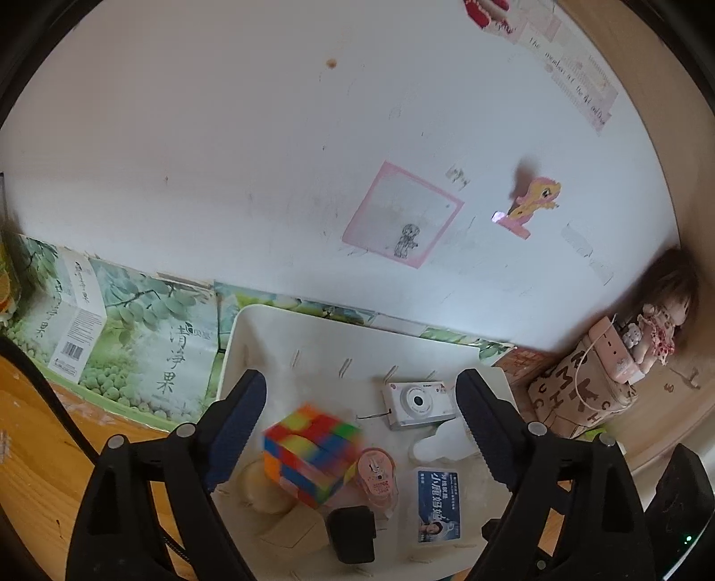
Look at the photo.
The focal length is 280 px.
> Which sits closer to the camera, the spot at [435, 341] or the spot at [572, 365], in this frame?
The spot at [435, 341] is closer to the camera.
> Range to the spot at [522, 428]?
0.069 meters.
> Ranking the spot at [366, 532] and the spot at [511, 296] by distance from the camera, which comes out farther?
The farther one is the spot at [511, 296].
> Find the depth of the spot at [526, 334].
It's about 0.328 meters away.
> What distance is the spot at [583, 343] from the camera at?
Its depth is about 0.352 meters.
